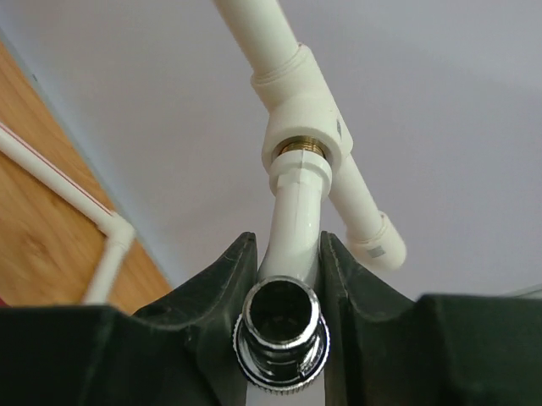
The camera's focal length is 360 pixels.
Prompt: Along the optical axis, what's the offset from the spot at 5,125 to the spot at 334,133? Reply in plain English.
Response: My estimate is -30.4 cm.

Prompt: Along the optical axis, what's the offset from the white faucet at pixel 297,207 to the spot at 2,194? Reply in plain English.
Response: My estimate is 28.9 cm.

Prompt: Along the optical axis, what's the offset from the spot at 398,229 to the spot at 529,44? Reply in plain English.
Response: My estimate is -12.3 cm.

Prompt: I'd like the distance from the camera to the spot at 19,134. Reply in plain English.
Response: I'd estimate 48.2 cm.

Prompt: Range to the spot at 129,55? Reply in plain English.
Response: 52.1 cm or so.

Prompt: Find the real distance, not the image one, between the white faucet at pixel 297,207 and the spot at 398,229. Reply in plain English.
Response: 45.3 cm or so.

